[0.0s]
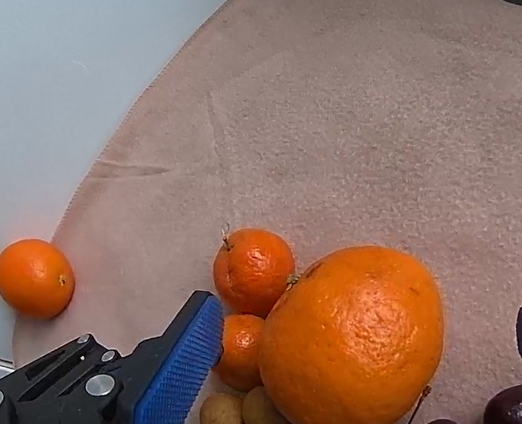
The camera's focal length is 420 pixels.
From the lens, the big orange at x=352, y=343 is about 11.8 centimeters away.
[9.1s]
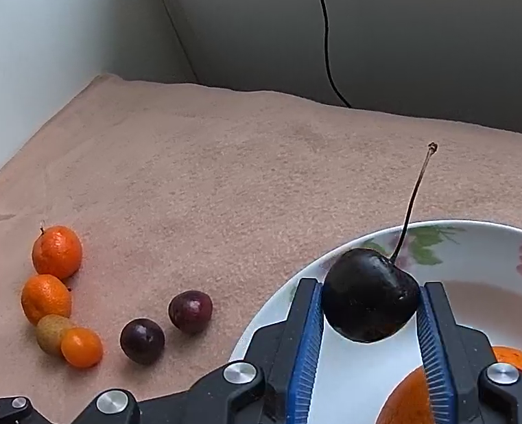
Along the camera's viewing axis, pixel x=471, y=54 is 33.5 centimeters out.
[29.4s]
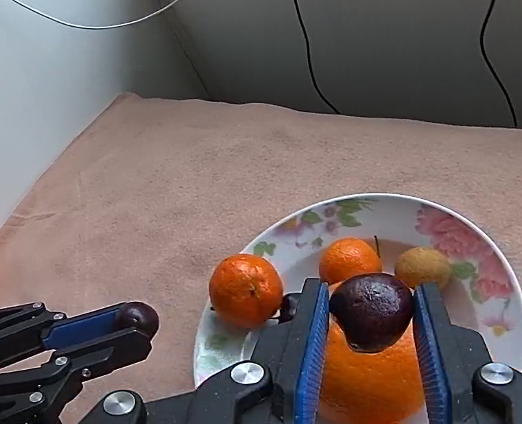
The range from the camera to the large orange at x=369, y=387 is 15.8 centimeters.
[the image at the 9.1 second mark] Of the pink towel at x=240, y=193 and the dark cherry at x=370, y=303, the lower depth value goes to the dark cherry.
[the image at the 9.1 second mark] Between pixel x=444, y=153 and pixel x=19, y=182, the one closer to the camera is pixel x=444, y=153.
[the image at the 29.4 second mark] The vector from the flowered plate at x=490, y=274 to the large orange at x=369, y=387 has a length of 8.9 centimeters.
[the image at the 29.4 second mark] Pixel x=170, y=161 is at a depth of 42.8 centimeters.
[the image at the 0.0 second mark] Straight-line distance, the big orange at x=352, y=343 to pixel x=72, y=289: 27.3 centimeters.
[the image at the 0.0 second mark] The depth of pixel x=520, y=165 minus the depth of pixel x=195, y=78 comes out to -17.0 centimeters.
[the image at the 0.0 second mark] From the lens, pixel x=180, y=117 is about 31.8 centimeters away.
